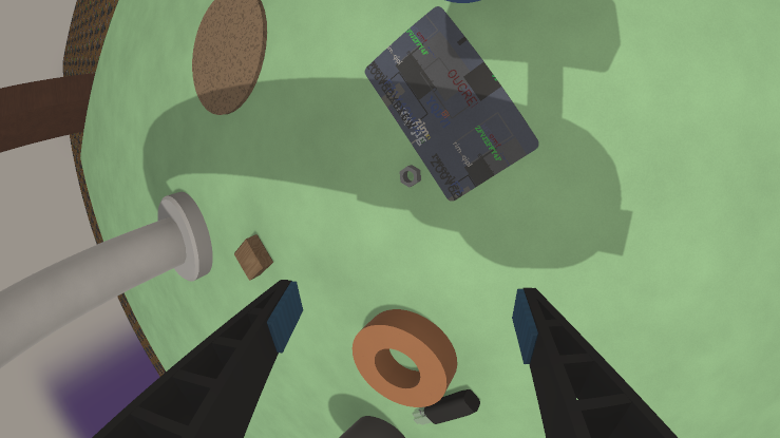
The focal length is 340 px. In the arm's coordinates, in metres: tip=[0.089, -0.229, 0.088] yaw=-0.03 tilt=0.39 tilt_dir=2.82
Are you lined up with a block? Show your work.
Block: at (253, 256)
Spot straight below the gripper: (468, 234)
Gap right in the picture ≈ -0.157 m
Gap up in the picture ≈ -0.039 m
Picture right, in the arm's axes = (cos(yaw), sin(yaw)) = (cos(-0.03), sin(-0.03)) = (1.000, -0.030)
Picture up, in the arm's axes = (-sin(yaw), cos(yaw)) = (0.030, 1.000)
Move = gap right · picture right + gap up · picture up = -0.157 · (1.000, -0.030) + (-0.039) · (0.030, 1.000) = (-0.158, -0.034) m
Goal = tip + move = (0.089, -0.229) + (-0.158, -0.034) = (-0.069, -0.263) m
Length of the move = √((-0.158)² + (-0.034)²) = 0.162 m
Lined up (within 0.02 m)? 0.162 ≥ 0.02, so no
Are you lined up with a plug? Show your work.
Plug: at (448, 408)
Spot straight below the gripper: (468, 234)
Gap right in the picture ≈ -0.002 m
Gap up in the picture ≈ -0.116 m
Picture right, in the arm's axes = (cos(yaw), sin(yaw)) = (cos(-0.03), sin(-0.03)) = (1.000, -0.030)
Picture up, in the arm's axes = (-sin(yaw), cos(yaw)) = (0.030, 1.000)
Move = gap right · picture right + gap up · picture up = -0.002 · (1.000, -0.030) + (-0.116) · (0.030, 1.000) = (-0.005, -0.116) m
Goal = tip + move = (0.089, -0.229) + (-0.005, -0.116) = (0.084, -0.345) m
Length of the move = √((-0.005)² + (-0.116)²) = 0.116 m
Lined up (within 0.02 m)? 0.116 ≥ 0.02, so no
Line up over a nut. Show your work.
Nut: at (405, 178)
Spot straight below the gripper: (468, 234)
Gap right in the picture ≈ -0.035 m
Gap up in the picture ≈ 0.026 m
Picture right, in the arm's axes = (cos(yaw), sin(yaw)) = (cos(-0.03), sin(-0.03)) = (1.000, -0.030)
Picture up, in the arm's axes = (-sin(yaw), cos(yaw)) = (0.030, 1.000)
Move = gap right · picture right + gap up · picture up = -0.035 · (1.000, -0.030) + 0.026 · (0.030, 1.000) = (-0.034, 0.027) m
Goal = tip + move = (0.089, -0.229) + (-0.034, 0.027) = (0.055, -0.202) m
Length of the move = √((-0.034)² + 0.027²) = 0.043 m
Already lined up (within 0.02 m)? 0.043 ≥ 0.02, so no
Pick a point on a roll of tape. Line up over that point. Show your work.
Roll of tape: at (413, 343)
Spot straight below the gripper: (468, 234)
Gap right in the picture ≈ -0.023 m
Gap up in the picture ≈ -0.063 m
Picture right, in the arm's axes = (cos(yaw), sin(yaw)) = (cos(-0.03), sin(-0.03)) = (1.000, -0.030)
Picture up, in the arm's axes = (-sin(yaw), cos(yaw)) = (0.030, 1.000)
Move = gap right · picture right + gap up · picture up = -0.023 · (1.000, -0.030) + (-0.063) · (0.030, 1.000) = (-0.025, -0.062) m
Goal = tip + move = (0.089, -0.229) + (-0.025, -0.062) = (0.064, -0.291) m
Length of the move = √((-0.025)² + (-0.062)²) = 0.067 m
Already lined up (within 0.02 m)? 0.067 ≥ 0.02, so no
